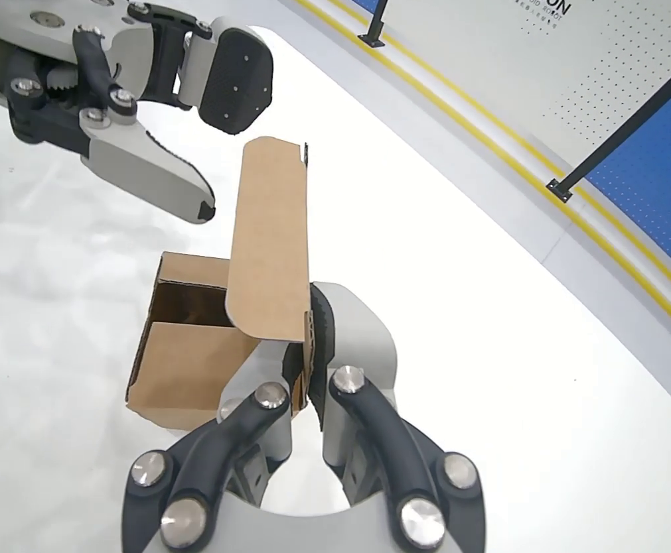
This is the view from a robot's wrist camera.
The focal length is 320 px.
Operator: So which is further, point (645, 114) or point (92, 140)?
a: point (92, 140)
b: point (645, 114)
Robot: b: point (645, 114)
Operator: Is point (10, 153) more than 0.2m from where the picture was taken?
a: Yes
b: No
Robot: a: Yes
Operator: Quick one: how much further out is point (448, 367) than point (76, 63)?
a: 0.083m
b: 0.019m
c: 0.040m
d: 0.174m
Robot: d: 0.174m
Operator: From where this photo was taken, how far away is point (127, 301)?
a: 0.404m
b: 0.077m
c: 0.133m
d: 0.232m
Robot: d: 0.232m
